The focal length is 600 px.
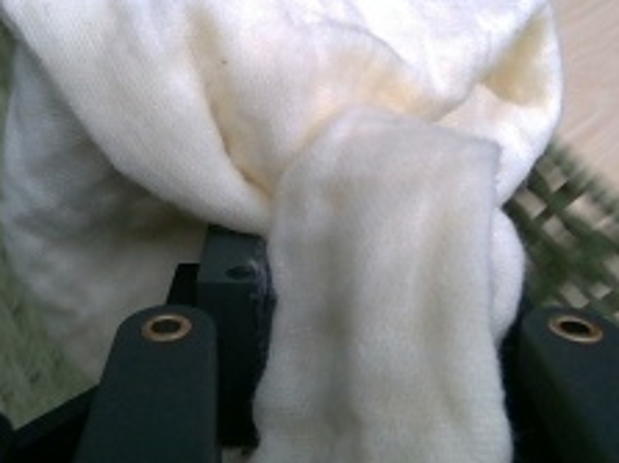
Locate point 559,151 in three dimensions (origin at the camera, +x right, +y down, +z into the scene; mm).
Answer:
(61, -20, 150)

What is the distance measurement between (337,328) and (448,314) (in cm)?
1.4

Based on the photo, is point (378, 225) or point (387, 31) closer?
point (378, 225)

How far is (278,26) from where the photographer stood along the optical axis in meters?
0.085

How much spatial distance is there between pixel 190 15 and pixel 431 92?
0.039 meters

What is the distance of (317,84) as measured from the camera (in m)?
0.086

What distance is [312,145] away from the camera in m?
0.082

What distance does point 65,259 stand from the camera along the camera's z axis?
10.9 cm

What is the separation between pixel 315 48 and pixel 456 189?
30 millimetres

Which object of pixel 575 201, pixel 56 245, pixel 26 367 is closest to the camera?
pixel 56 245

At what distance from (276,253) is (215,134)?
0.020m

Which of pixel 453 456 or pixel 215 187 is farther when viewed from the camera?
pixel 215 187

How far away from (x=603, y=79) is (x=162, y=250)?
31.2 cm

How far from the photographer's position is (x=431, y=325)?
68 mm

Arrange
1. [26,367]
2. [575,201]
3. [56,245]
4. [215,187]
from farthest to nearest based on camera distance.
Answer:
[26,367] → [575,201] → [56,245] → [215,187]

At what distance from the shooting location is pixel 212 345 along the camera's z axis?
2.78 inches

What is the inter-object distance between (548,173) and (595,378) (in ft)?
0.327

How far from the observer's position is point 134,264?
11.0 centimetres

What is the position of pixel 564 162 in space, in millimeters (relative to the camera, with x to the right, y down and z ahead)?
(63, -17, 151)

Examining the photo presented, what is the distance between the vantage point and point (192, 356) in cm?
6.8

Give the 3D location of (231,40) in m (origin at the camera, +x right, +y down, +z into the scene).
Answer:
(-0.011, -0.027, 0.083)

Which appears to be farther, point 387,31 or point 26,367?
point 26,367

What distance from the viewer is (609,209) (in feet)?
0.486
